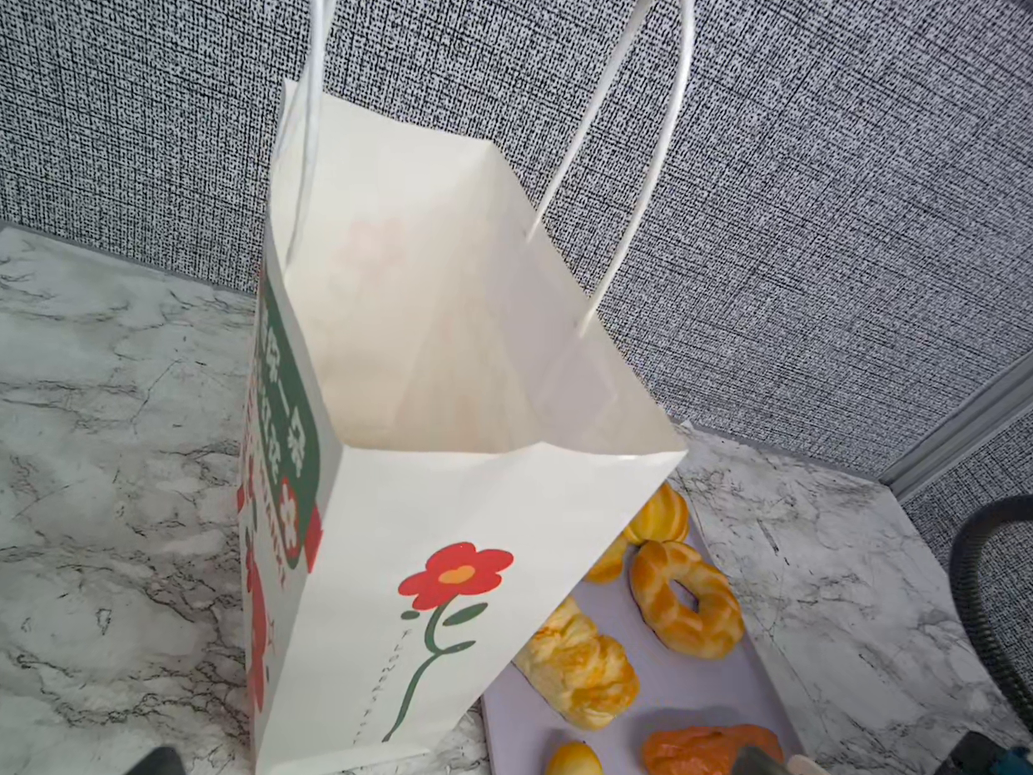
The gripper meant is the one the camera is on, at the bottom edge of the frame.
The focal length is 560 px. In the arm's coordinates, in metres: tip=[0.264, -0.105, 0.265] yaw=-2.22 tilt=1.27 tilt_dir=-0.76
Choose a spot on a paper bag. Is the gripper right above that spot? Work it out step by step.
Paper bag: at (495, 500)
Going straight down, the gripper lands: below the image
Gap right in the image ~ 0.020 m
Gap up in the image ~ 0.073 m
Image right, in the arm's axes = (cos(yaw), sin(yaw)) = (cos(-2.22), sin(-2.22)) = (-0.605, -0.797)
Image up, in the arm's axes = (-sin(yaw), cos(yaw)) = (0.797, -0.605)
Move = gap right * image right + gap up * image up = 0.020 * (-0.605, -0.797) + 0.073 * (0.797, -0.605) = (0.046, -0.060) m
Target = tip + move = (0.264, -0.105) + (0.046, -0.060) = (0.310, -0.165) m
Length of the move = sqrt(0.046**2 + (-0.060)**2) = 0.076 m
Lined up (within 0.02 m)? 0.076 >= 0.02, so no
